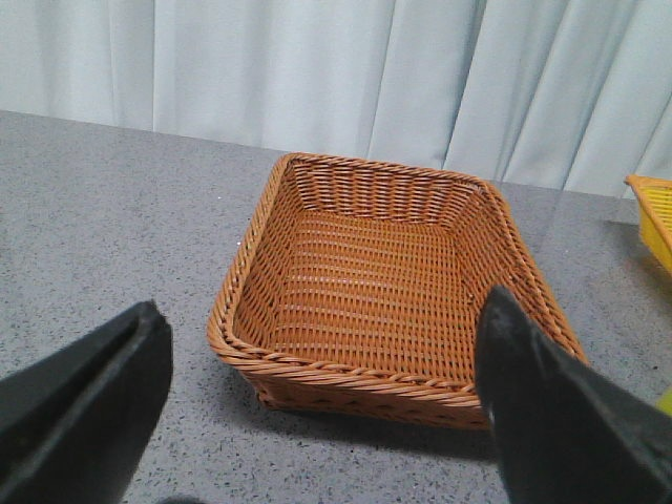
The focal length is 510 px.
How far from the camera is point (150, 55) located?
69.8 centimetres

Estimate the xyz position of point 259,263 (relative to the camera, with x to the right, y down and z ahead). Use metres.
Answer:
(-0.062, 0.027, 0.412)

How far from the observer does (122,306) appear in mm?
418

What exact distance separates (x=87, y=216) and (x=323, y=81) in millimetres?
360

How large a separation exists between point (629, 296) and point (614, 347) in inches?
4.03

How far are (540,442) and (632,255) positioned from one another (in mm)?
625

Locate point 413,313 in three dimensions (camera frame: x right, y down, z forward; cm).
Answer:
(6.6, 7.3, 44.4)

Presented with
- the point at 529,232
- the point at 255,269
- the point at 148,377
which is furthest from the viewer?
the point at 529,232

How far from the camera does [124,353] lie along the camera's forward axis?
0.09 meters

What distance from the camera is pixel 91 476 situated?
0.08 metres

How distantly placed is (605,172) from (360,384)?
2.108ft

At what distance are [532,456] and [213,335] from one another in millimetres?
246

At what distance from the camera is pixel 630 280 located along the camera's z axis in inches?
22.34

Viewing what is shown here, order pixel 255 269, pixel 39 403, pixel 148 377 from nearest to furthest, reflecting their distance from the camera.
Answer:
pixel 39 403
pixel 148 377
pixel 255 269

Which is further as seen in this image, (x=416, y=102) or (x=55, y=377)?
(x=416, y=102)

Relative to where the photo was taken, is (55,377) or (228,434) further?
(228,434)

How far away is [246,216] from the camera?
0.57 m

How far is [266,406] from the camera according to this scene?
35.0cm

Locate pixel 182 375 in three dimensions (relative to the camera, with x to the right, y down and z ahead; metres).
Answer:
(-0.109, 0.103, 0.364)

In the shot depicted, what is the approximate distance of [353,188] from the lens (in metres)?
0.58

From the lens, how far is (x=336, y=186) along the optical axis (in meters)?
0.58
